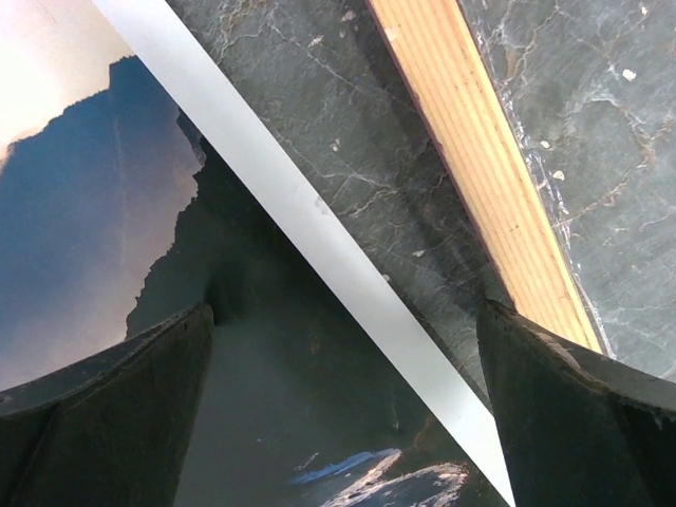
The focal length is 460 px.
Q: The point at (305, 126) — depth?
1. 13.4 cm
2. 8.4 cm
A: 1.
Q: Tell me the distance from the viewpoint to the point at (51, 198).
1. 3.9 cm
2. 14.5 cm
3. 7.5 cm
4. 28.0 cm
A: 2.
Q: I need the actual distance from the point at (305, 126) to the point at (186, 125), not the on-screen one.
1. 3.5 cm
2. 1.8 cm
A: 1.
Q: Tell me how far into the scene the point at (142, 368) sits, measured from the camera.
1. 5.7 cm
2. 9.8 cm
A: 2.
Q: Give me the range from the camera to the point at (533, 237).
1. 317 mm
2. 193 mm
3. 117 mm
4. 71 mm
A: 3.
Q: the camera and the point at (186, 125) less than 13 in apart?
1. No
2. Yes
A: 2.
